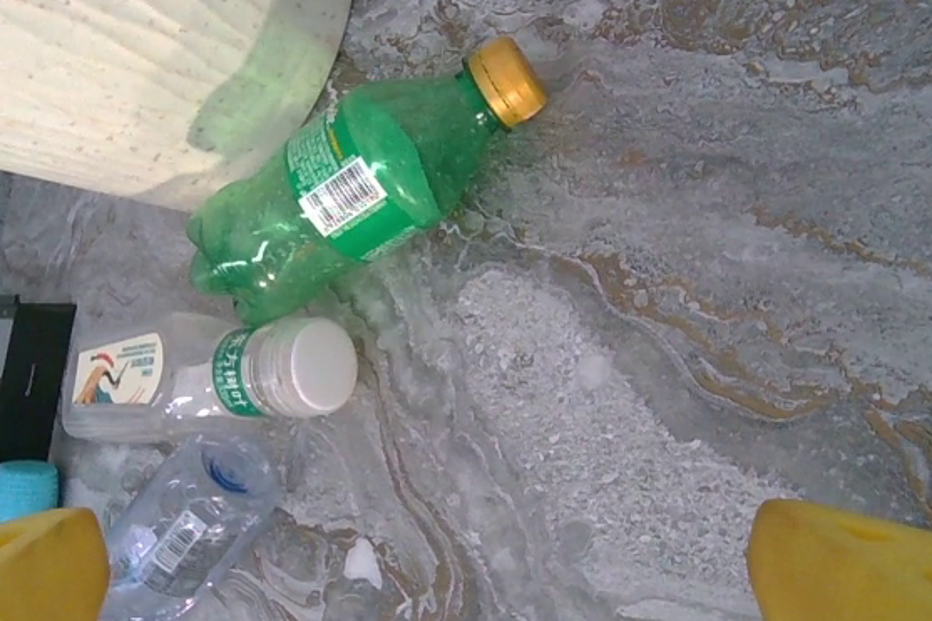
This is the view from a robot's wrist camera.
> How far the fingers are from the white-capped bottle at <143, 382>? Measure in centimeters. Digits only.
23.1
> how far the white cap at <307, 357> from gripper fingers
Measure in centimeters. Digits only.
16.9
> Work out how far the gripper fingertips are from the green bottle at <370, 176>. Measure in centimeters. Digits only.
16.1
